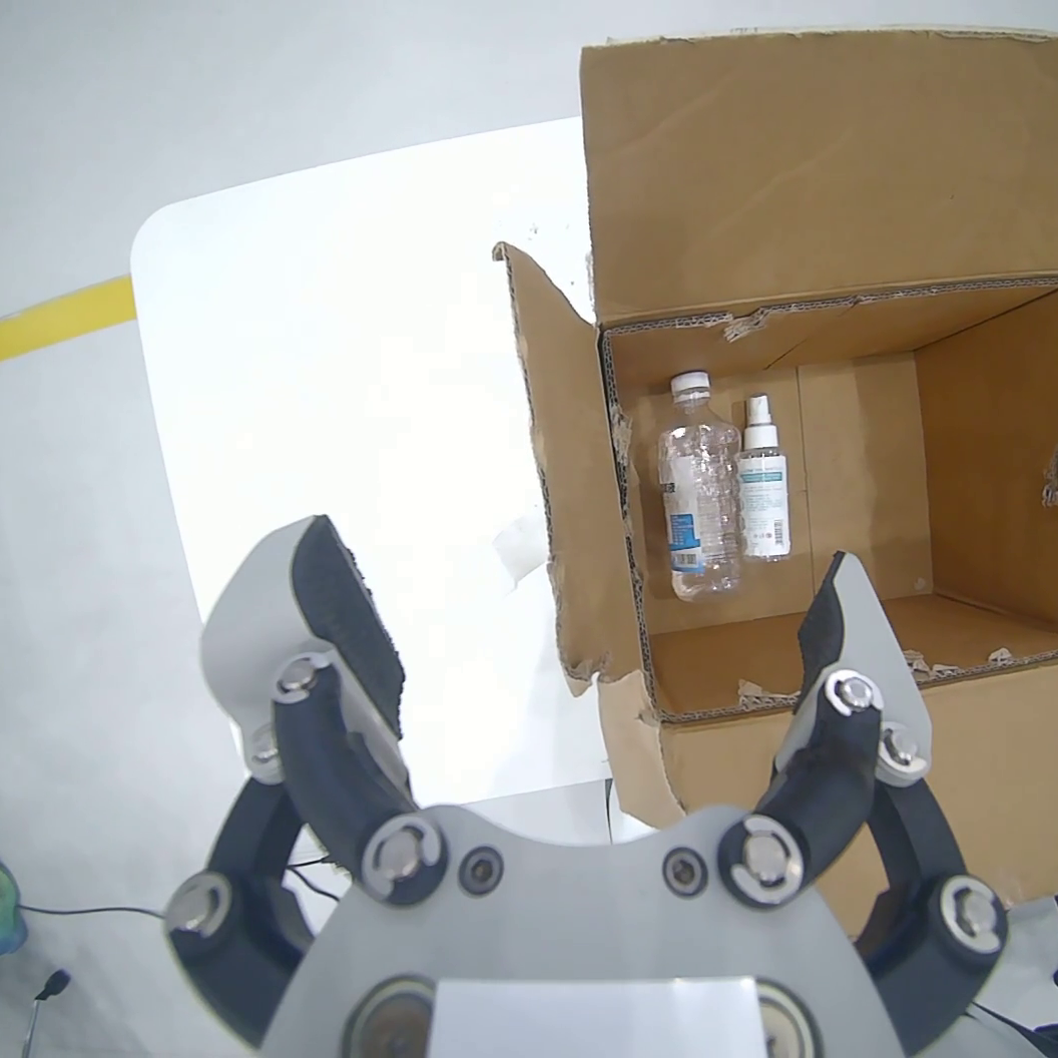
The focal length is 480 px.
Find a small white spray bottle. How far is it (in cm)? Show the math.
Location: (766, 487)
Edges: (759, 395), (767, 560)
Span in the image = √((767 - 759)² + (560 - 395)²) = 165 px
True span ≈ 13.9 cm
Depth = focal length · true span / span in the image = 480 · 13.9 / 165 = 40.4 cm
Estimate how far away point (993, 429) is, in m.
0.359
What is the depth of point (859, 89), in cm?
16.8
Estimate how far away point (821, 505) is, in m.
0.434
